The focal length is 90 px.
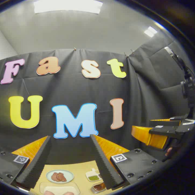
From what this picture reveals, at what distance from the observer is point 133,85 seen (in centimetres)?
66.0

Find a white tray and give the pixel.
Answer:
(47, 188)

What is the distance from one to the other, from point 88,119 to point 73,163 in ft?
1.69

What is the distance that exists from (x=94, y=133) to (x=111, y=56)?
761 mm

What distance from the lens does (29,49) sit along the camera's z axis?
4.858ft

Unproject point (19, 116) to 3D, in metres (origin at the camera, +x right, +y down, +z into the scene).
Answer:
(-0.567, 0.175, 0.433)

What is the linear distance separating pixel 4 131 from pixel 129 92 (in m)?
1.16

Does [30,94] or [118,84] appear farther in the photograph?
[118,84]

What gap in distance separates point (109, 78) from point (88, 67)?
19.6 cm

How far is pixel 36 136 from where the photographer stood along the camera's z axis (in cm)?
47.9

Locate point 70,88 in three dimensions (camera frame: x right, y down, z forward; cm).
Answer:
(-19.6, -7.7, 59.5)

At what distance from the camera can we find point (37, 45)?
4.839 ft

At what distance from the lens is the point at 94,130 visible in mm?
627

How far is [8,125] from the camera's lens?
1.262 feet

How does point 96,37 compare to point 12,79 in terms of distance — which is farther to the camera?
point 96,37

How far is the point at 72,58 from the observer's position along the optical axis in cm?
62.0

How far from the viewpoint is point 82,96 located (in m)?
0.63
